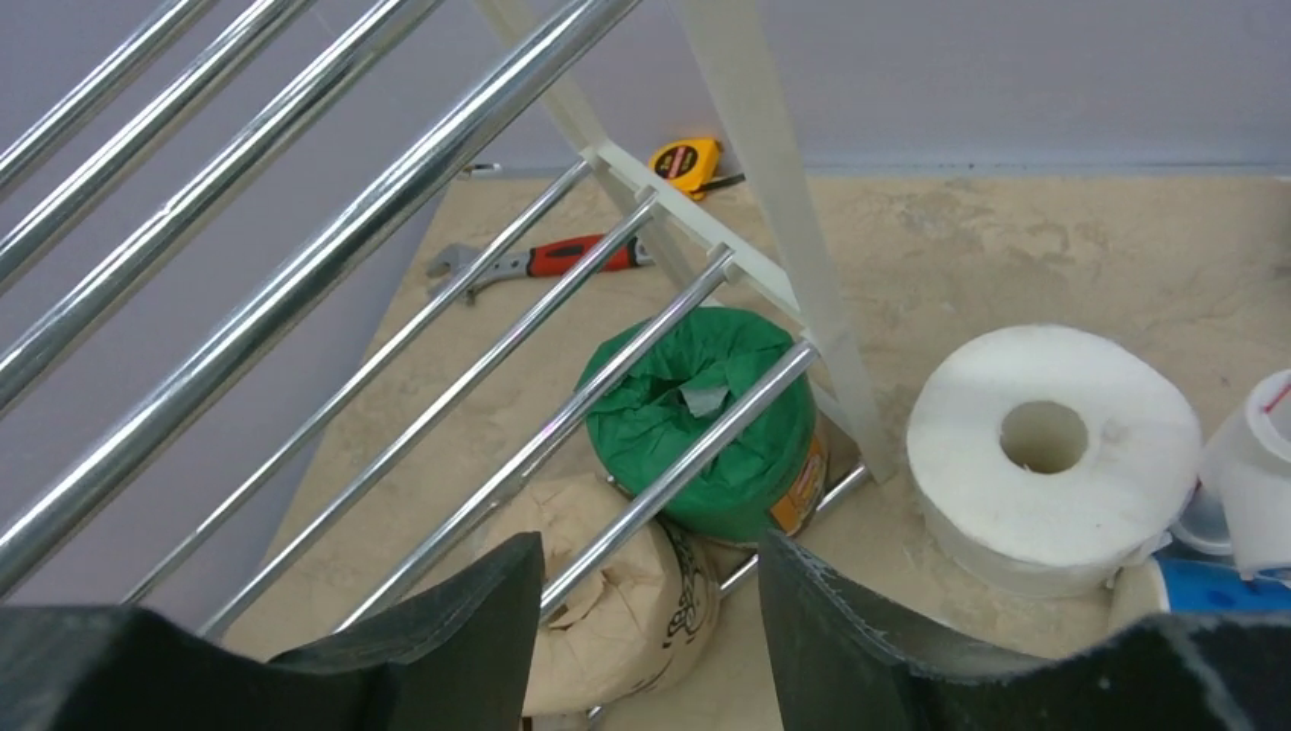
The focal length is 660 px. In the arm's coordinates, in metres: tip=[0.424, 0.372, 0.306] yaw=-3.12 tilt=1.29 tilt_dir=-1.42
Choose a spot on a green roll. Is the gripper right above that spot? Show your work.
Green roll: at (723, 346)
Where the gripper would land: (850, 669)
Gap right in the image ≈ -0.015 m
Gap up in the image ≈ 0.128 m
Image right, in the arm's axes = (cos(yaw), sin(yaw)) = (cos(-3.12), sin(-3.12)) = (-1.000, -0.022)
Image up, in the arm's axes = (-sin(yaw), cos(yaw)) = (0.022, -1.000)
Move = gap right × image right + gap up × image up = -0.015 × (-1.000, -0.022) + 0.128 × (0.022, -1.000) = (0.018, -0.128) m
Goal = tip + move = (0.424, 0.372) + (0.018, -0.128) = (0.442, 0.244) m
Length of the move = √(0.018² + (-0.128)²) = 0.129 m
Lined up (within 0.02 m)? 0.129 ≥ 0.02, so no
